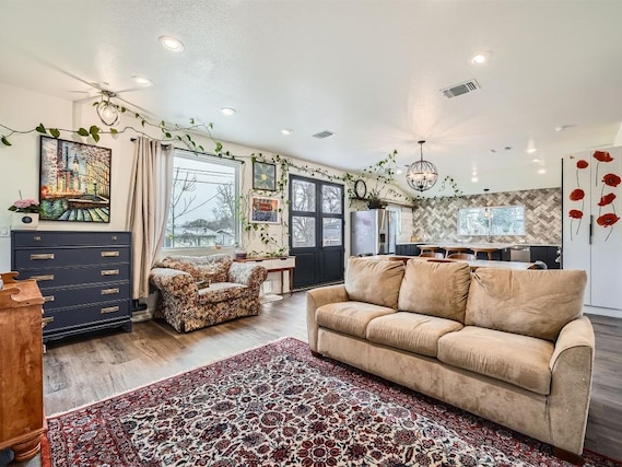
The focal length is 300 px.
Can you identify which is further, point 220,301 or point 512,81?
point 220,301

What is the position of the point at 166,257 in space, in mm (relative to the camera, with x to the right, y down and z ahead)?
(-1957, 330, 4191)

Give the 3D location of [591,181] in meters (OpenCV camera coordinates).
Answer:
(3.89, -0.72, 4.04)

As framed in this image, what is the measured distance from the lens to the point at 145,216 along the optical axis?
12.9ft

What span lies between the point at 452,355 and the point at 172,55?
311 centimetres

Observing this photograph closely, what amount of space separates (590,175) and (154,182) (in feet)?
19.4

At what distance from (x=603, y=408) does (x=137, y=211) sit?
4750 millimetres

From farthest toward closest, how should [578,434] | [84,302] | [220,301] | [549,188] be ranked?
[549,188]
[220,301]
[84,302]
[578,434]

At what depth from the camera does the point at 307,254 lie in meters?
6.28

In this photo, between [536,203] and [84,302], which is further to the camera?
[536,203]

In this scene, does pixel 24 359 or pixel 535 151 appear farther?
pixel 535 151

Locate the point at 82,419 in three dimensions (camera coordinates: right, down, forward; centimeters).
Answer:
(-138, 113, 188)

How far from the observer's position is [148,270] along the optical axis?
3.88 m

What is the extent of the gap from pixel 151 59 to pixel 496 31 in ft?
9.11

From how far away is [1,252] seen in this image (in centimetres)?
311

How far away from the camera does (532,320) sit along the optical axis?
1942 millimetres

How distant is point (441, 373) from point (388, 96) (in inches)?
109

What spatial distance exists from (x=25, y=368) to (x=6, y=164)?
2636 mm

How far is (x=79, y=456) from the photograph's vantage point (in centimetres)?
157

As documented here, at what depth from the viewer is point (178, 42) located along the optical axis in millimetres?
2383

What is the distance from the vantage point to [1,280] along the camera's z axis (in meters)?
1.87

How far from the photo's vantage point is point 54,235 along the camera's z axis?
3004 mm

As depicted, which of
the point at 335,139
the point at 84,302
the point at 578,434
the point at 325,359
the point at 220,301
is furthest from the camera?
the point at 335,139
